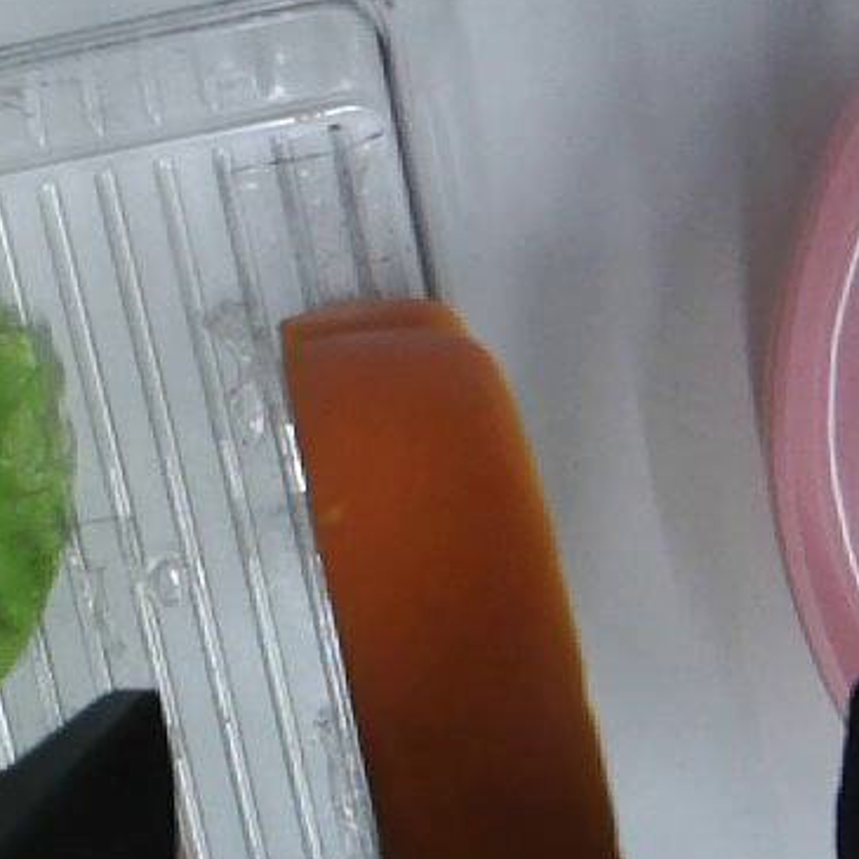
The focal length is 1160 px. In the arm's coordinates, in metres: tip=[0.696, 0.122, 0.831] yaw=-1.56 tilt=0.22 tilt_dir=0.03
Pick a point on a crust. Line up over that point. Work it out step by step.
Crust: pixel (460, 655)
Where the gripper would land: (501, 767)
Error right in the picture ~ -0.004 m
Error up in the picture ~ 0.021 m
Picture right, in the arm's axes = (cos(yaw), sin(yaw)) = (cos(-1.56), sin(-1.56)) = (0.011, -1.000)
Picture up, in the arm's axes = (-sin(yaw), cos(yaw)) = (1.000, 0.011)
Move = error right * picture right + error up * picture up = -0.004 * (0.011, -1.000) + 0.021 * (1.000, 0.011) = (0.021, 0.004) m
Goal = tip + move = (0.696, 0.122) + (0.021, 0.004) = (0.717, 0.126) m
Distance to move = sqrt(0.021**2 + 0.004**2) = 0.021 m
Lined up before the move (within 0.02 m)? 0.021 >= 0.02, so no
